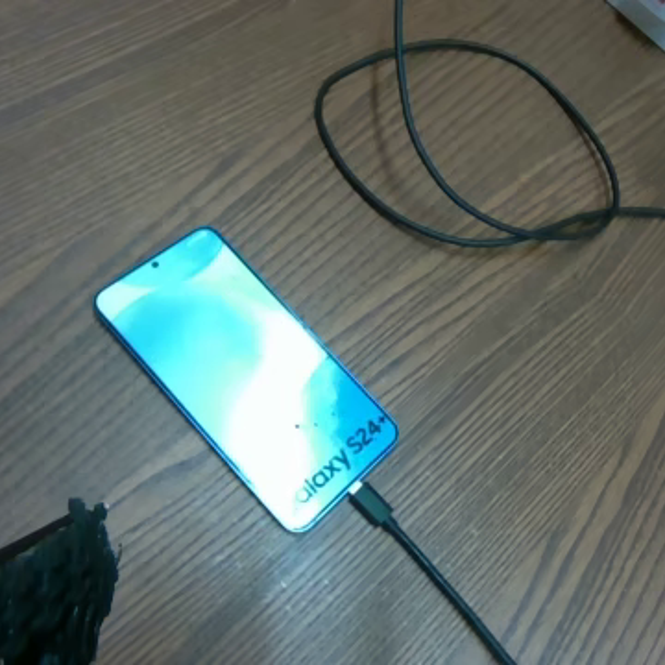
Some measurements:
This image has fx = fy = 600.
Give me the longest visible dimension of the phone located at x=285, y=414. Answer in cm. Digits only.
15.7
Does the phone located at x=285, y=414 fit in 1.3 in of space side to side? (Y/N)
N
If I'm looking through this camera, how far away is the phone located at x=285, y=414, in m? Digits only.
0.300
